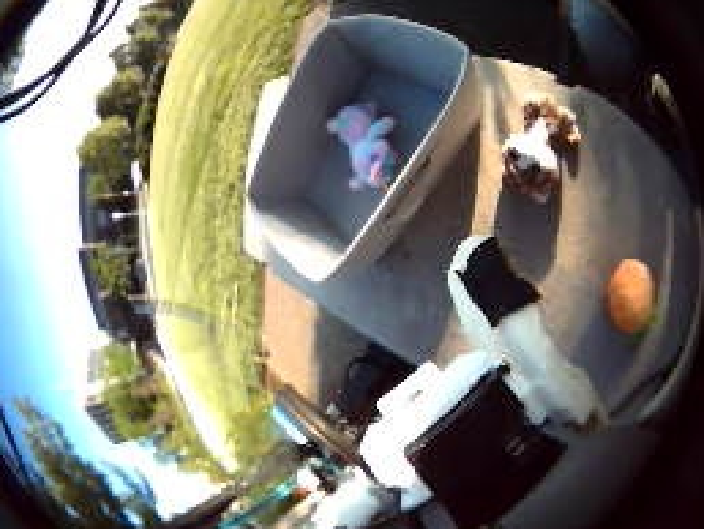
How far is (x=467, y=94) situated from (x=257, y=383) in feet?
9.339

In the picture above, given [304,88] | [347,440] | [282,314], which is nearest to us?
[304,88]

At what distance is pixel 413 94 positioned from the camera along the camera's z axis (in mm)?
284

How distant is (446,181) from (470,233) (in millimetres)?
91

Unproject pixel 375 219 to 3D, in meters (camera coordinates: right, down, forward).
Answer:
(0.026, -0.049, 0.226)

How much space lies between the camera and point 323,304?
52.9 cm

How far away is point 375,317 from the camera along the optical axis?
1.468ft

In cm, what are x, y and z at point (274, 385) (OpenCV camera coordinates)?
(-82.3, 136.2, 200.5)

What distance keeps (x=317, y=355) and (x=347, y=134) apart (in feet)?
4.843

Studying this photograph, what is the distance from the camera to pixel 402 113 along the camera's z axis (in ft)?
1.002

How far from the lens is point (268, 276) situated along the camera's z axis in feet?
5.273

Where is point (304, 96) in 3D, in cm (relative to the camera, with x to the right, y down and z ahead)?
(-7.0, -27.2, 26.7)

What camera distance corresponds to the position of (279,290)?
61.05 inches

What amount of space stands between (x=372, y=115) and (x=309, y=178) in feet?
0.642

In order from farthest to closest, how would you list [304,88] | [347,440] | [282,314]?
[282,314] → [347,440] → [304,88]

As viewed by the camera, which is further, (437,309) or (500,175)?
(437,309)

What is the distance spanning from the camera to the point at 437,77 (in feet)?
0.697

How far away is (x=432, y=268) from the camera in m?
0.354

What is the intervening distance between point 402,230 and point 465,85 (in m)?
0.249

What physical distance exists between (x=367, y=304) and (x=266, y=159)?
35.2 centimetres

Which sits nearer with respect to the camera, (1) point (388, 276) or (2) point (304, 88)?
(2) point (304, 88)

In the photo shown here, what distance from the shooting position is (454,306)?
0.346 m

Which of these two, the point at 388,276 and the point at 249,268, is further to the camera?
the point at 249,268
